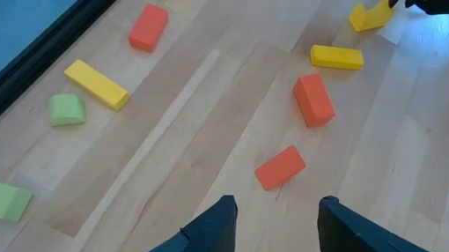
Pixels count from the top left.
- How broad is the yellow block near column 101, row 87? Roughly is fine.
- 1 in
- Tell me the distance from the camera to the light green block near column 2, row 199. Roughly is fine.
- 10 in
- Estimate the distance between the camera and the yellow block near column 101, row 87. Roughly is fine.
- 13 in
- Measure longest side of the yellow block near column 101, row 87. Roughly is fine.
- 3 in
